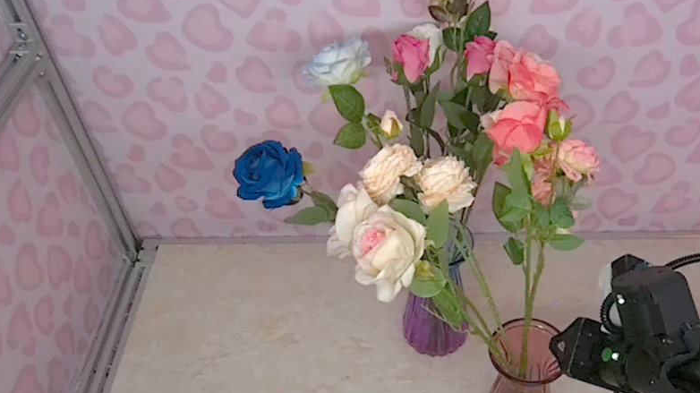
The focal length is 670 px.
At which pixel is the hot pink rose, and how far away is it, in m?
(477, 54), 0.828 m
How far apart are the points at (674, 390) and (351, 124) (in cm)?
49.4
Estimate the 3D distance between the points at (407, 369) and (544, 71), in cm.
50.8
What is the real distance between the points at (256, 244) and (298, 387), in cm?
32.6
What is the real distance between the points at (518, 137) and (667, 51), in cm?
43.0
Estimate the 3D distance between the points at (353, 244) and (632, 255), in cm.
31.3
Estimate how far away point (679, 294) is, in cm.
60.5
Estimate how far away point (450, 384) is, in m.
1.036
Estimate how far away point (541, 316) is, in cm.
82.7
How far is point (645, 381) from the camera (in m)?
0.642
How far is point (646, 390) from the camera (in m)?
0.648
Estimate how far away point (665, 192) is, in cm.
120.1
